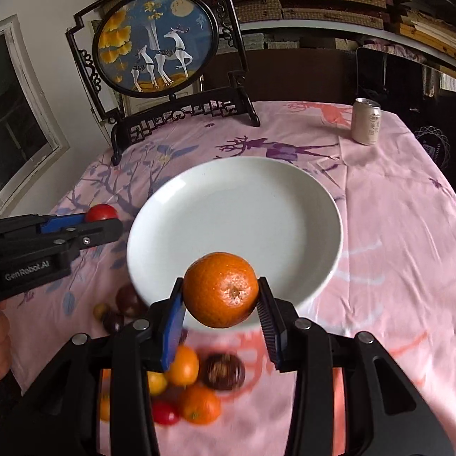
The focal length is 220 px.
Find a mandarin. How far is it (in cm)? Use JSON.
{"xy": [221, 287], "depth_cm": 10.1}
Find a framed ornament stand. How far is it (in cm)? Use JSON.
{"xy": [133, 64], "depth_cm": 37.1}
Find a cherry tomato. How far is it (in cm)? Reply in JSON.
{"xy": [100, 211], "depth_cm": 15.4}
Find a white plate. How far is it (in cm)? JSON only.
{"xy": [257, 209], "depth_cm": 28.2}
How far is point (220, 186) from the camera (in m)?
0.321
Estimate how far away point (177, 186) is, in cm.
31.8
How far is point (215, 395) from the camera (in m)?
0.142
